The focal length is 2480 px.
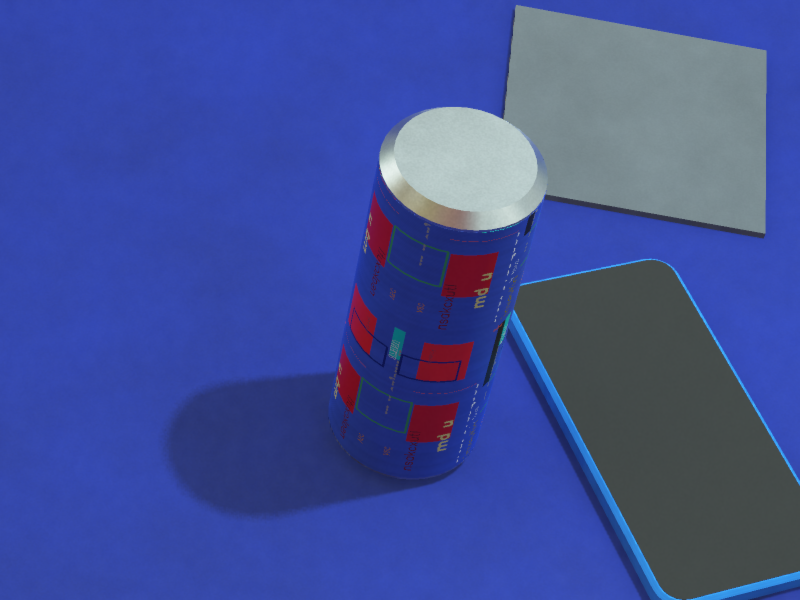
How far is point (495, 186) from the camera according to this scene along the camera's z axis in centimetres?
75.9

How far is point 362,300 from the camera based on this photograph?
2.620ft

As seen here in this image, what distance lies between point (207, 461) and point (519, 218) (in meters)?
0.155

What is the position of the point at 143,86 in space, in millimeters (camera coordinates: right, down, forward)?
(-99, -82, 956)

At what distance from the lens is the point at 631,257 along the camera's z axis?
934 millimetres

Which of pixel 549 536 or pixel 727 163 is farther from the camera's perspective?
pixel 727 163

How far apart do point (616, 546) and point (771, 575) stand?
5.3cm

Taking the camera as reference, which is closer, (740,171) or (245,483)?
(245,483)

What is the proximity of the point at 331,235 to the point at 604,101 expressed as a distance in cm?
13.7

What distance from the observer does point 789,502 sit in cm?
85.7

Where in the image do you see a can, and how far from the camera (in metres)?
(434, 289), 0.772 metres

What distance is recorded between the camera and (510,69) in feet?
3.244

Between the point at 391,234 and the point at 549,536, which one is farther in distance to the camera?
the point at 549,536

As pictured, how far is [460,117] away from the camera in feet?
2.548

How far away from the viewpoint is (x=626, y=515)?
843 millimetres

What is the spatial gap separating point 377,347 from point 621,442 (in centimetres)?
11.0

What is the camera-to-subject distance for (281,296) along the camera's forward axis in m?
0.896

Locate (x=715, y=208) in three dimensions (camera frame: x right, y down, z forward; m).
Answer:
(0.122, -0.035, 0.954)
